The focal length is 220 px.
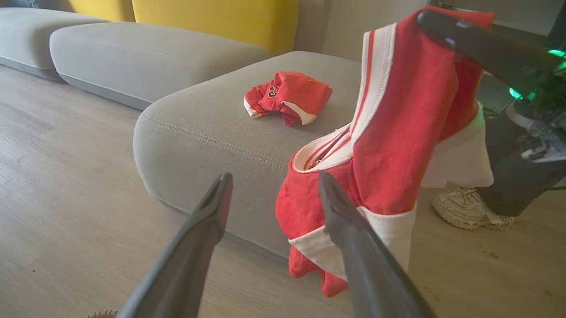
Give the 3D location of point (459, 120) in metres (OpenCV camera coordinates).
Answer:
(0.144, -0.026, 0.170)

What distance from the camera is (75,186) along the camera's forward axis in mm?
695

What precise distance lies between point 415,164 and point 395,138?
0.93 inches

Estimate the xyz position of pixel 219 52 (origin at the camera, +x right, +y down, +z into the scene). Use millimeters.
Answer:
(-277, -452, 968)

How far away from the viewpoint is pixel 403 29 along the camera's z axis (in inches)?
5.79

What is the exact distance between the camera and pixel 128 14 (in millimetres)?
1478

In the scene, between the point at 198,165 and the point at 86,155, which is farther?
the point at 86,155

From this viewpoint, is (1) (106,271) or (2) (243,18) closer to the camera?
(1) (106,271)

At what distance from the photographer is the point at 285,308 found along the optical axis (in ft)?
1.642

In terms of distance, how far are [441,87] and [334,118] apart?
1.184ft

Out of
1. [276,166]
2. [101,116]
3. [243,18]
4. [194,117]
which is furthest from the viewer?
[243,18]

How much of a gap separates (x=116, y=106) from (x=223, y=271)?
1.124 metres

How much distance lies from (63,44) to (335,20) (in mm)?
1539

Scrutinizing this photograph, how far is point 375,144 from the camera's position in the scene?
6.99 inches

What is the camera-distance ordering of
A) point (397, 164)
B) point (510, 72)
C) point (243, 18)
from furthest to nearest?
point (243, 18) > point (397, 164) > point (510, 72)

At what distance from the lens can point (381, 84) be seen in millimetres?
164

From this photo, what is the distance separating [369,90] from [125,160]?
94.5 centimetres

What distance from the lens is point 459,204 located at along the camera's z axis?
0.777 metres

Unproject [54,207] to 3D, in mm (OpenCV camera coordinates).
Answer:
(-681, 166, 622)

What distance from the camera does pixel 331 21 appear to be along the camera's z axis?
1.392m

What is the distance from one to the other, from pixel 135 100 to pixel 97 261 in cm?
78.4

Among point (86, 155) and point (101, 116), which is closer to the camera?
point (86, 155)

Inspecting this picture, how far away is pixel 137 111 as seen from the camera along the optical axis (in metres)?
1.140
